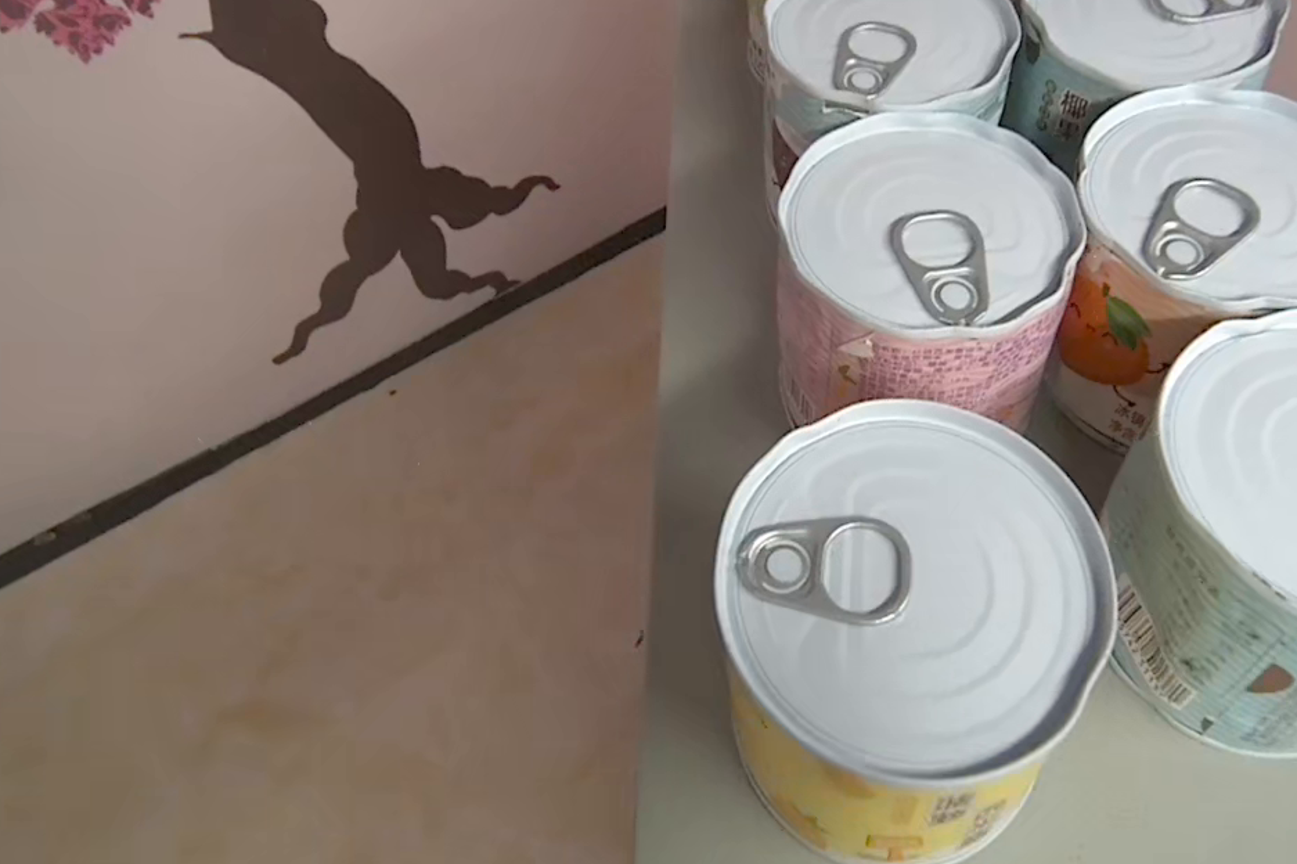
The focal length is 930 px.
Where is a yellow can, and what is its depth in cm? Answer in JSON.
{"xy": [915, 576], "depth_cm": 17.6}
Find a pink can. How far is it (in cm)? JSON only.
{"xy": [935, 230], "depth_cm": 22.7}
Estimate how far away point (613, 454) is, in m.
0.68
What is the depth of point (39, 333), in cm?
59.5
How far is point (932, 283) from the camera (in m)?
0.22
